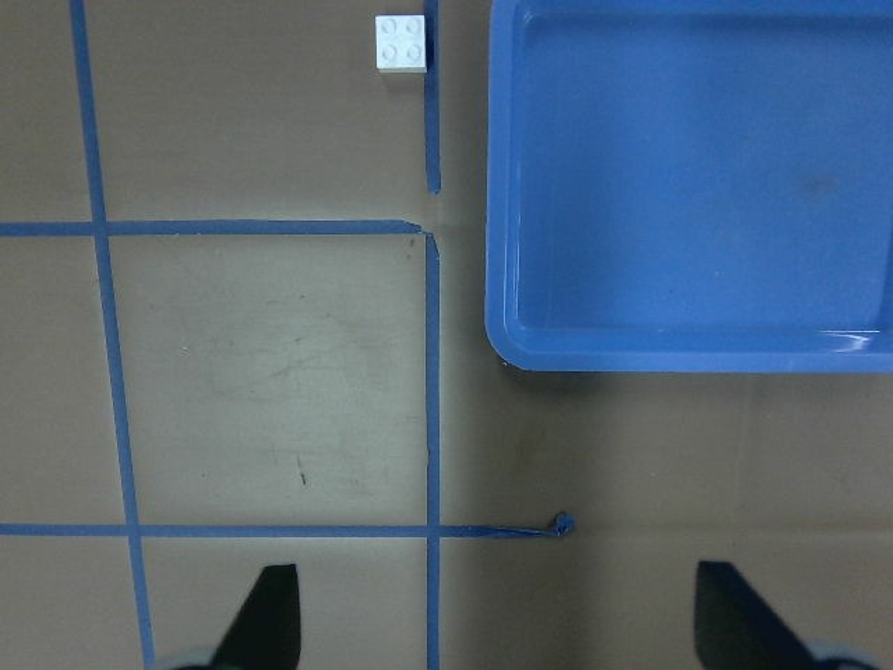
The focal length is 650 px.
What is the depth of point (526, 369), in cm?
45.4
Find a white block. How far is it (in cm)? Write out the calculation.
Location: (398, 34)
Endpoints: (377, 43), (424, 43)
Size in pixels = 424 − 377 = 47 px
Physical size ≈ 3.1 cm
Depth = focal length × physical size / size in pixels = 650 × 3.1 / 47 = 42.9 cm
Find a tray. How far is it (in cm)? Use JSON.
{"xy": [689, 189], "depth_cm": 46.0}
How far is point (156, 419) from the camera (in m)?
0.501
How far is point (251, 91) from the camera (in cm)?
45.0
